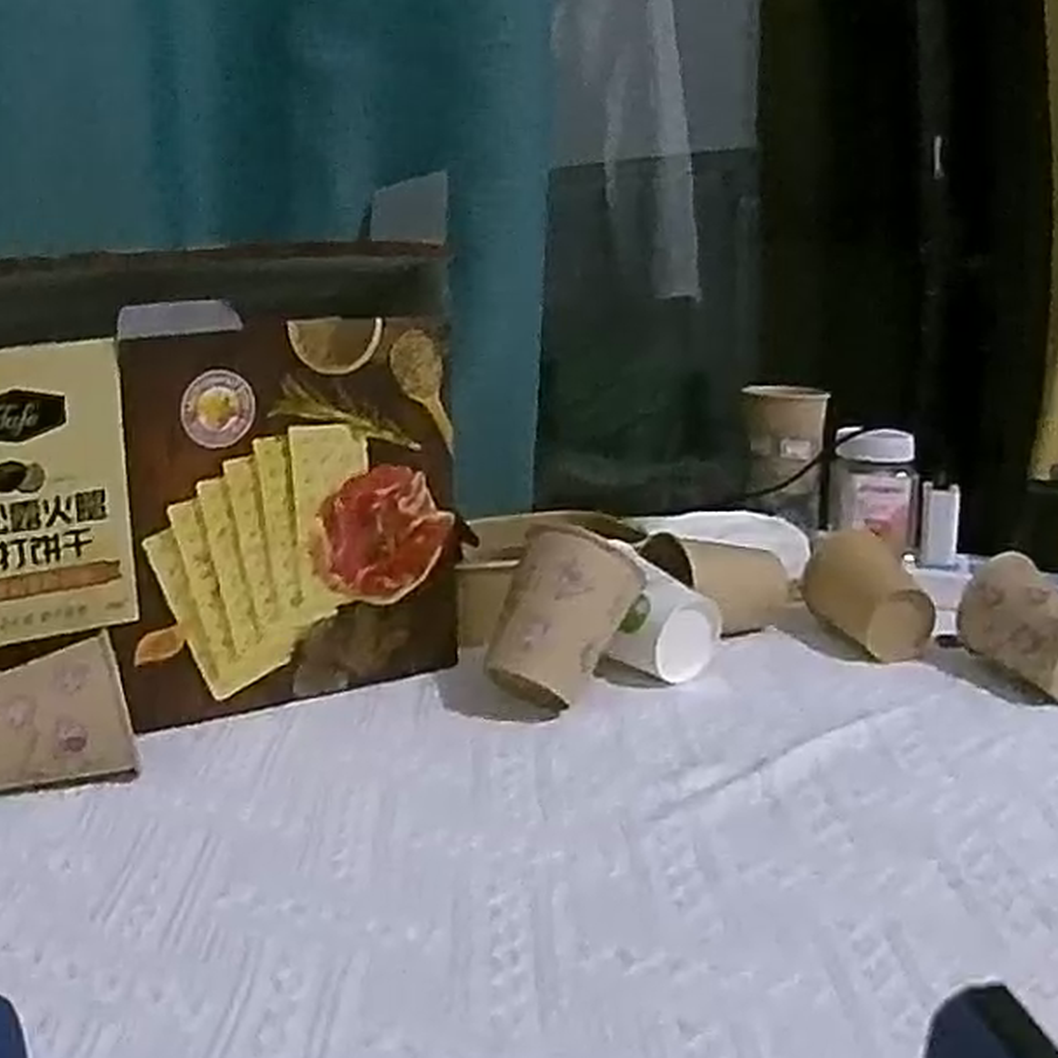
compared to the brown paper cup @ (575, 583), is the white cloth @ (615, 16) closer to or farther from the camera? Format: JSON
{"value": "farther"}
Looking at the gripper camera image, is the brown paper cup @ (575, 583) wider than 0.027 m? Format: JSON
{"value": true}
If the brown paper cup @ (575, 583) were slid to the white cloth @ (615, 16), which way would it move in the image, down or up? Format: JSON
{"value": "up"}
